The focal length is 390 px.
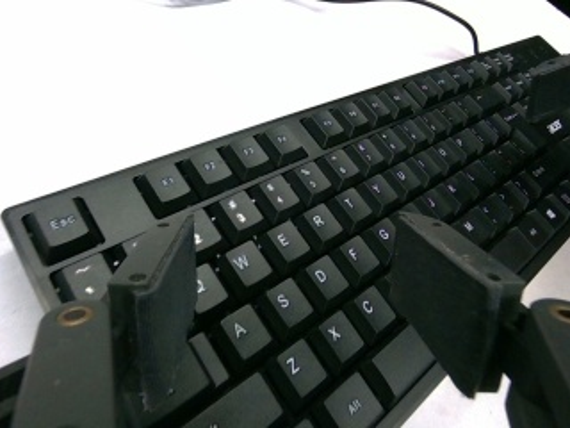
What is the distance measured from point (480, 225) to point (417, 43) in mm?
187

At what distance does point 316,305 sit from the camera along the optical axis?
14.1cm

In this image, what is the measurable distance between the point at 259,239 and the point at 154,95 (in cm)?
9.9

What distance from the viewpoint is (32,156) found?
15.0cm

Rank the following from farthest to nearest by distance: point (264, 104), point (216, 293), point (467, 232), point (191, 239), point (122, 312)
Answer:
point (264, 104) > point (467, 232) > point (216, 293) > point (191, 239) > point (122, 312)

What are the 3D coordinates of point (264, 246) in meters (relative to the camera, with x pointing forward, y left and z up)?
(0.145, 0.008, -0.012)

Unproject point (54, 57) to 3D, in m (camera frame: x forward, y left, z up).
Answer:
(0.180, 0.112, 0.076)

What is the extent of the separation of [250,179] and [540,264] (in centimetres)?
15.3

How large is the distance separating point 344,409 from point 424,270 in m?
0.062

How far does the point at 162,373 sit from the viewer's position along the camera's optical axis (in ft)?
0.241

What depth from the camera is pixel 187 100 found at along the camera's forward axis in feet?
0.641

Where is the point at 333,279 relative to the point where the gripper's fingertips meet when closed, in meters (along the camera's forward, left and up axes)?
(0.032, -0.015, -0.017)

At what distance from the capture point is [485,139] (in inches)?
9.11

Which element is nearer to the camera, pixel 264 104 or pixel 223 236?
pixel 223 236

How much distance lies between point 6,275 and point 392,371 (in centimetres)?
13.7

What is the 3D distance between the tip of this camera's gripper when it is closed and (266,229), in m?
0.038

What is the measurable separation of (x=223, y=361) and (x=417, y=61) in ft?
0.879

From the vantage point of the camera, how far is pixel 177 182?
0.463 feet

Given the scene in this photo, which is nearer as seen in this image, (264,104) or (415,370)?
(415,370)

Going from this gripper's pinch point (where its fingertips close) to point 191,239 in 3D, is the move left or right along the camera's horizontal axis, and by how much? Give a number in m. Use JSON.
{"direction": "left", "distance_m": 0.026}

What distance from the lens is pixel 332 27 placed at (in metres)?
0.283

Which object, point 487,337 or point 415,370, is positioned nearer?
point 487,337

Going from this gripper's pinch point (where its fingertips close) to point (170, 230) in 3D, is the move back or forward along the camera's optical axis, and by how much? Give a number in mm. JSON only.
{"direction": "back", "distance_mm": 27}

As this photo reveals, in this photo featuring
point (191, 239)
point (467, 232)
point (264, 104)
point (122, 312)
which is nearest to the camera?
point (122, 312)

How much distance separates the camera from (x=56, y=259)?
117 mm

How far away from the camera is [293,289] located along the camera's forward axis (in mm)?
137

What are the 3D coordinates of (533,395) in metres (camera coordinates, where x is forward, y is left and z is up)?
(0.064, -0.040, -0.029)
